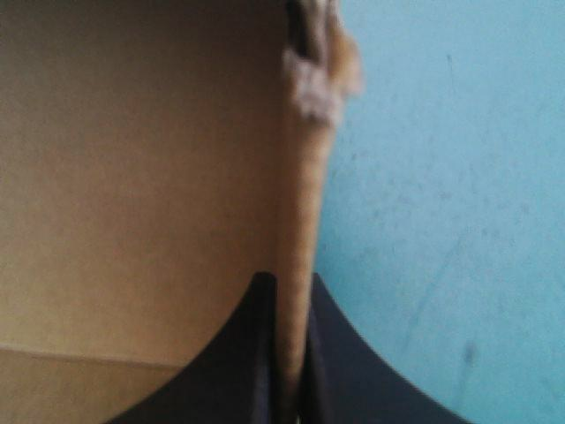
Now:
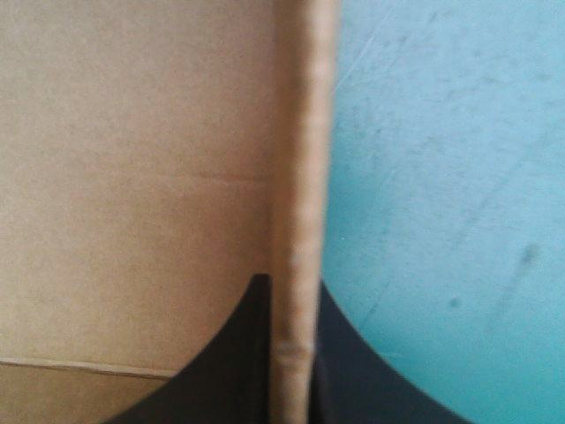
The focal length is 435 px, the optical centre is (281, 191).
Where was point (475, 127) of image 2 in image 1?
[400, 240]
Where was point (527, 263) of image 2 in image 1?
[469, 359]
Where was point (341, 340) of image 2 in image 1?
on the gripper
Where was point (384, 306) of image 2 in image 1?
hidden
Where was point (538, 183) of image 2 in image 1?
[463, 284]
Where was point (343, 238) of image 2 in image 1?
hidden
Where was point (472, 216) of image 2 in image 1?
[413, 319]
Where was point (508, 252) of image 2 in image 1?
[451, 349]
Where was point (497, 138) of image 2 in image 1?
[420, 248]
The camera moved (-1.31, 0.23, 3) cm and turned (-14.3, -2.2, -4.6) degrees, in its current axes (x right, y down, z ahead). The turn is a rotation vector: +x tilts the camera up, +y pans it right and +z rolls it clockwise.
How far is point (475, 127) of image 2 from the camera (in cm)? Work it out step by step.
Same point in image 1: (400, 240)
Lens distortion: small
Corrected for the turn = (400, 240) rotated by (14.3, 2.2, 4.6) degrees = (418, 141)
Parallax in x = 418 - 475 = -57 px
Pixels from centre = 418 - 281 = 137 px
Depth = (focal length · move right - pixels from centre · move ahead) / parallax = (435 · (-1.31) - 137 · 3) / (-57) = (-569.85 - 411) / (-57) = -980.85 / (-57) = 17.2 cm
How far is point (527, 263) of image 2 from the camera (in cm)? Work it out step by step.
Same point in image 1: (469, 359)
Lens distortion: small
Corrected for the turn = (469, 359) rotated by (14.3, 2.2, 4.6) degrees = (467, 259)
Parallax in x = 467 - 527 = -60 px
Pixels from centre = 467 - 281 = 186 px
Depth = (focal length · move right - pixels from centre · move ahead) / parallax = (435 · (-1.31) - 186 · 3) / (-60) = (-569.85 - 558) / (-60) = -1127.85 / (-60) = 18.8 cm
